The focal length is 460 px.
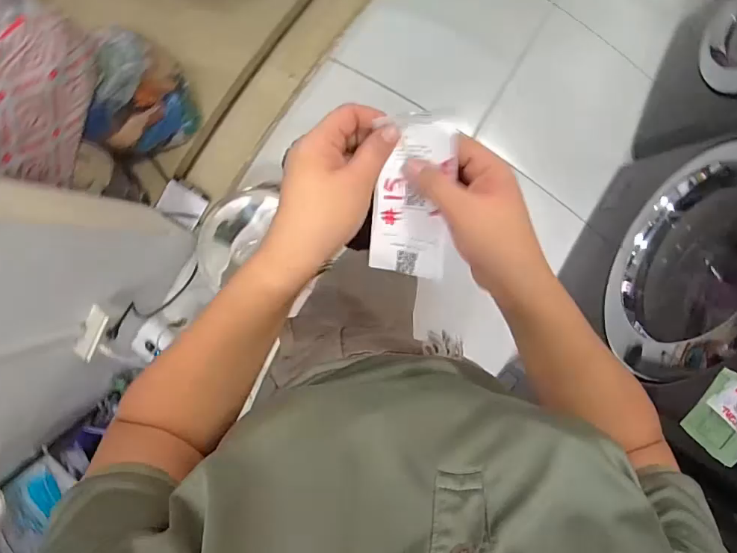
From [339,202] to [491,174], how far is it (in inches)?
3.90

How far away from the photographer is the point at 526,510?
7.90 inches

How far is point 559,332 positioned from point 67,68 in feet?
3.124

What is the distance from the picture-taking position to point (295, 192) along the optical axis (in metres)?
0.282

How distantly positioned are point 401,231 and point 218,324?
142mm

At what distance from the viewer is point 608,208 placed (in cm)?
112.6

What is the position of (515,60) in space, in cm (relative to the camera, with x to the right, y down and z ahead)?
(44.1, -64.8, 121.1)

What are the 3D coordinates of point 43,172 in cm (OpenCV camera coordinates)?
(-64.7, -23.2, 74.6)

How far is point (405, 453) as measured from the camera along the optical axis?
22.5 centimetres

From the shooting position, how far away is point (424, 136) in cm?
29.5

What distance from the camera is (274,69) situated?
1.168 m

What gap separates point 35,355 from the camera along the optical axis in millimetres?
738

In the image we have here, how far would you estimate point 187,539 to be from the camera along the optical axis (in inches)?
6.31

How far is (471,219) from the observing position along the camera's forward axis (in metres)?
0.281

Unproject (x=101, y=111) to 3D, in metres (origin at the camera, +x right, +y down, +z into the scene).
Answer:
(-0.607, -0.404, 0.893)
